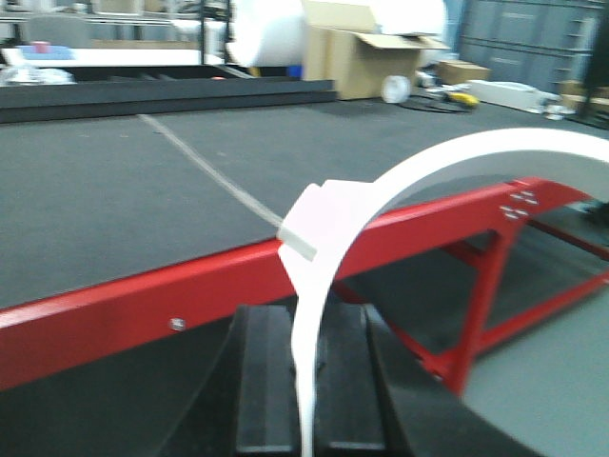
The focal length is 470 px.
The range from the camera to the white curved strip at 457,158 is 13.4 centimetres.
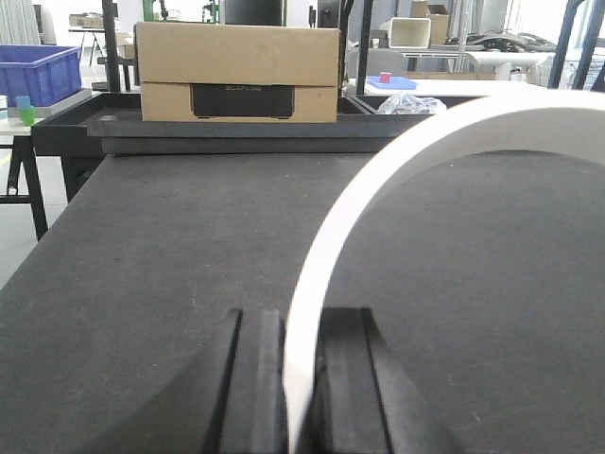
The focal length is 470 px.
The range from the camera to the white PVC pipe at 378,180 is 12.3 centimetres.
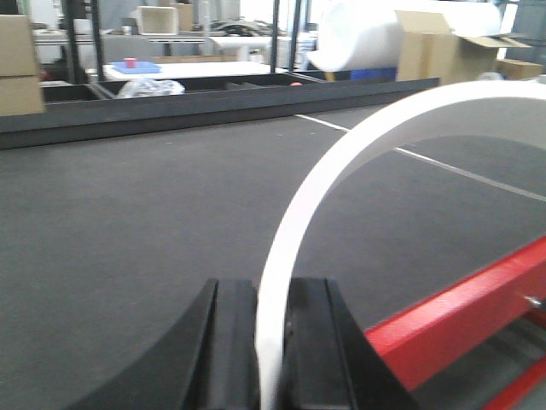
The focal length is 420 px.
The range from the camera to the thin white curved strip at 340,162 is 18.1 centimetres.
